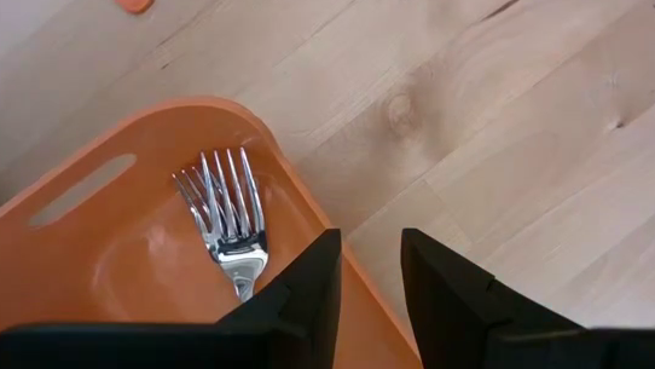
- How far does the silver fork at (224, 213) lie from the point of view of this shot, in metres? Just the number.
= 0.200
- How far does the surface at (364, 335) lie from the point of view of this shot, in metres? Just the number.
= 0.210
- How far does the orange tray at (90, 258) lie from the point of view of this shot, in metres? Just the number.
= 0.199
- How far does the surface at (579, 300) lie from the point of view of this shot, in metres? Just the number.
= 0.212
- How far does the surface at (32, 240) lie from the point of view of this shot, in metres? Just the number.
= 0.154
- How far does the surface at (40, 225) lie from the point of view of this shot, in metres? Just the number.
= 0.152
